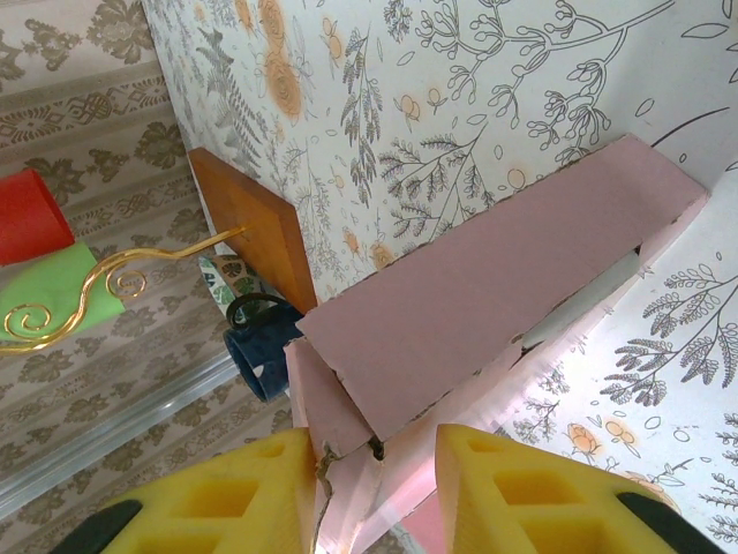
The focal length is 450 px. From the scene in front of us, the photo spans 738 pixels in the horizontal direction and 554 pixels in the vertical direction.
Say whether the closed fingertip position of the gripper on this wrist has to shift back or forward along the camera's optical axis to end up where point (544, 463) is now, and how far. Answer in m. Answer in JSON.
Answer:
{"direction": "back", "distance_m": 0.021}

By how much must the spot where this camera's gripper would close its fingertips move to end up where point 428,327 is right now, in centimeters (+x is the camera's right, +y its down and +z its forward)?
(1.0, -2.5, 0.1)

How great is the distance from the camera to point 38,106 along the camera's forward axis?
0.470 meters

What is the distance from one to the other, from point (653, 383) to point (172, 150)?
0.600 m

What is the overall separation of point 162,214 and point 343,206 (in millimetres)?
428

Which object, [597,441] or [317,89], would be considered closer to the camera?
[597,441]

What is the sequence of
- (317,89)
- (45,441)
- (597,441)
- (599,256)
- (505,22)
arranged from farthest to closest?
(45,441) → (317,89) → (597,441) → (505,22) → (599,256)

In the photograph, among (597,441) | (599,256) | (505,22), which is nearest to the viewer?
(599,256)

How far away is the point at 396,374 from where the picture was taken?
0.087m

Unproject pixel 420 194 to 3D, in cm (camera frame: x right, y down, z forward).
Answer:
(2.7, -4.6, 25.1)

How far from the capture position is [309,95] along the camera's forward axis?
291 millimetres

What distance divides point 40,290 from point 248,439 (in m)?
0.539

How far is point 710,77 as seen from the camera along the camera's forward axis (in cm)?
12.4

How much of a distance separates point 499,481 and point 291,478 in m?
0.033

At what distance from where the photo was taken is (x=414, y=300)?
9.7cm

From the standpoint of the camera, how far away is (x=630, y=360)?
7.51 inches

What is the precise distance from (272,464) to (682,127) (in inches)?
5.81

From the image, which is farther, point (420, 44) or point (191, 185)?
point (191, 185)

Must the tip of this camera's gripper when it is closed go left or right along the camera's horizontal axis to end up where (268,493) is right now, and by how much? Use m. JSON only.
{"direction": "left", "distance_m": 0.016}

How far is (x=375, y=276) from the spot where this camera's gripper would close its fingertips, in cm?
3.6

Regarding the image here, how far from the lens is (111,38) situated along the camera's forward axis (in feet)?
1.557

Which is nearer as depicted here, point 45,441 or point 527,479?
point 527,479

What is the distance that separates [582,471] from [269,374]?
416mm

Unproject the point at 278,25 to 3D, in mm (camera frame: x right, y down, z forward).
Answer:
(-59, -158, 282)

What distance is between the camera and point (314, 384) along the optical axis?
8.7 cm

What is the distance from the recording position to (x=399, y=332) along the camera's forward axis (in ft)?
0.303

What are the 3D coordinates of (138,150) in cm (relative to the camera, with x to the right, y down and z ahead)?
(-29.6, -16.0, 56.6)
